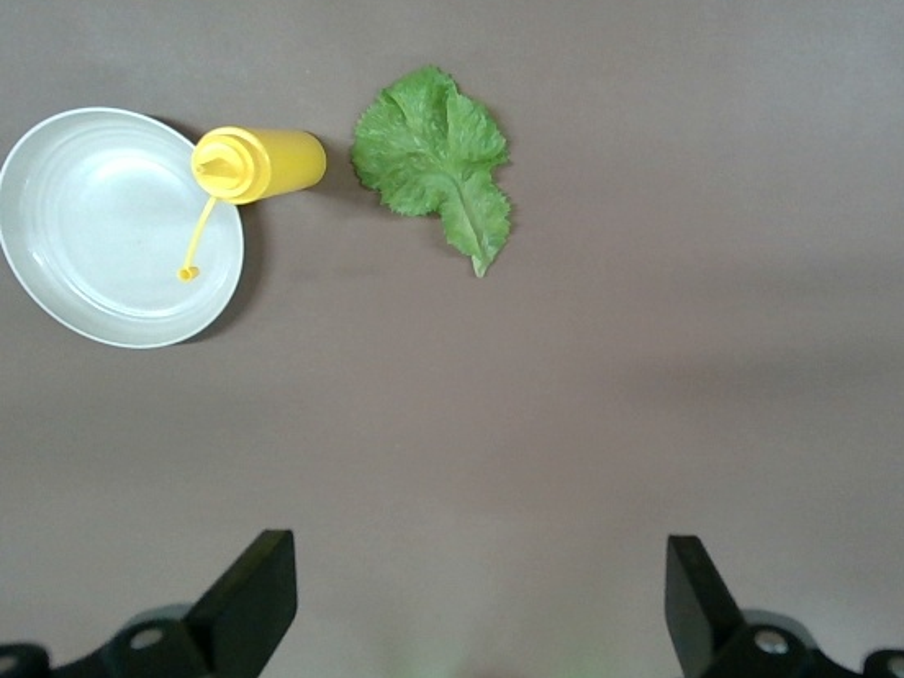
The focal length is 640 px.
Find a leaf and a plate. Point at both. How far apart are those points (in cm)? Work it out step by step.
Leaf: at (431, 144), depth ≈ 51.3 cm
Plate: at (103, 200), depth ≈ 52.8 cm
Offset in the image plane ≈ 28.2 cm
Depth offset = 52.8 − 51.3 = 1.5 cm
Straight-line distance = √(offset in the image plane² + depth offset²) = √(28.2² + 1.5²) = 28.2 cm
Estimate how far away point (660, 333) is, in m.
0.572
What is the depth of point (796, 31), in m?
0.505
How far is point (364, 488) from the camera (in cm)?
61.1
